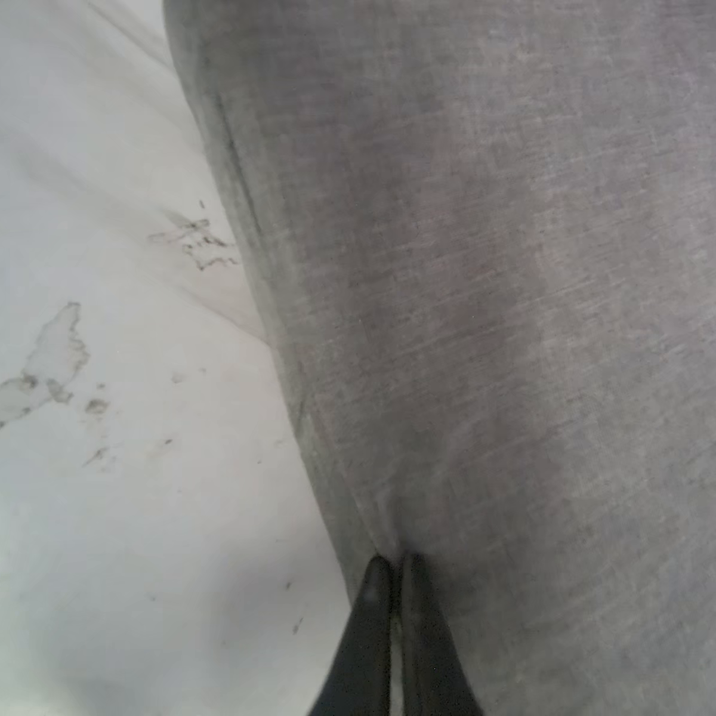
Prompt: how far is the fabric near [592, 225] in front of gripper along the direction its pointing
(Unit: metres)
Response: 0.05 metres.

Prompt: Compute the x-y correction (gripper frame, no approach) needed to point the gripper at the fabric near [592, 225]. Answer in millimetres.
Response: 49 millimetres right, 69 millimetres up.

